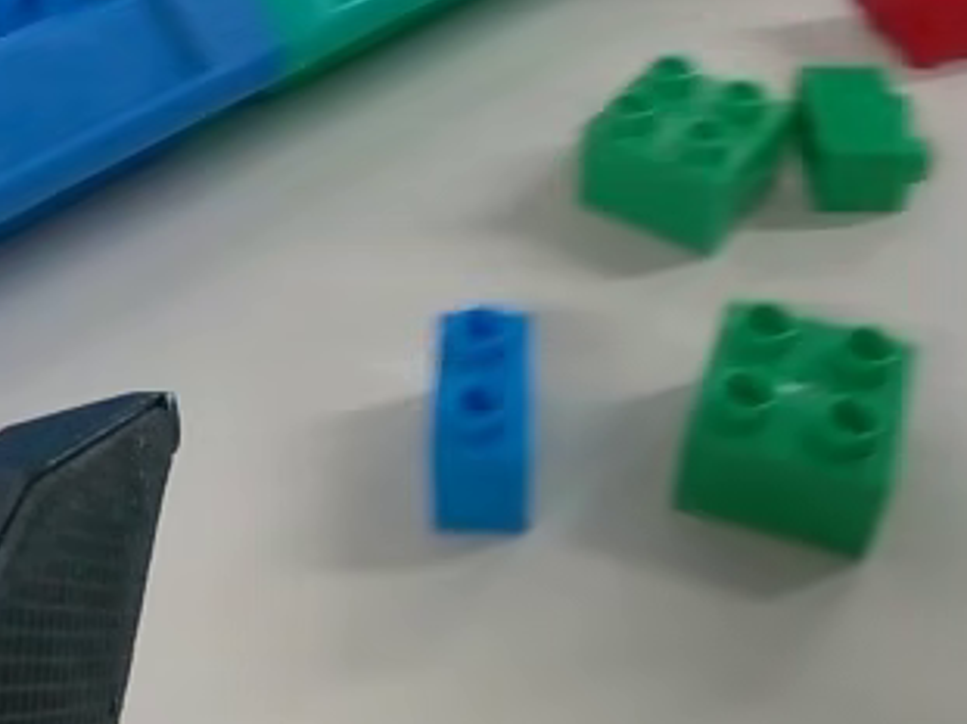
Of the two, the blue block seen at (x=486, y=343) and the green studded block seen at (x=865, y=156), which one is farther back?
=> That would be the green studded block.
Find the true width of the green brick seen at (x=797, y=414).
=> Close to 0.030 meters.
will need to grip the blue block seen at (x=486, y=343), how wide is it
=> Around 0.015 meters, I'd say.
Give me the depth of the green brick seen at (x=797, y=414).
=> The green brick seen at (x=797, y=414) sits about 0.185 meters away.
